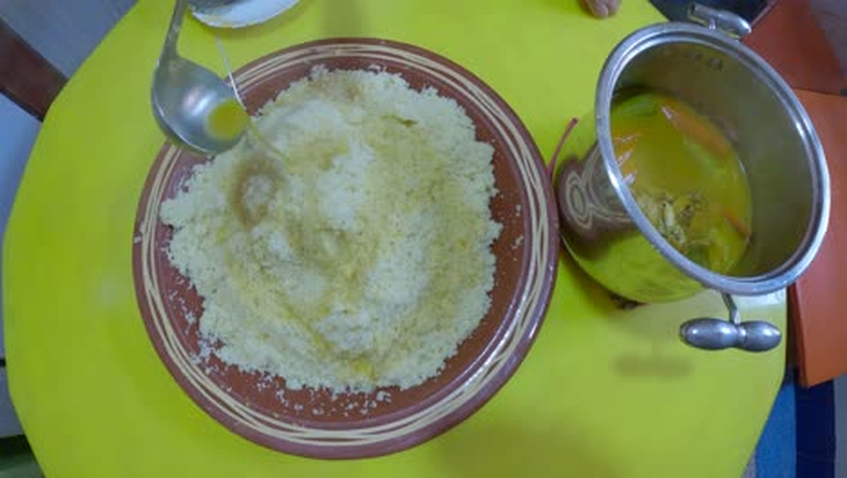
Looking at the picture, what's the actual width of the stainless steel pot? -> roughly 23 centimetres
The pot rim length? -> roughly 24 centimetres
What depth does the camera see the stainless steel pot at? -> roughly 72 centimetres
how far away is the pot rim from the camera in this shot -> roughly 67 centimetres
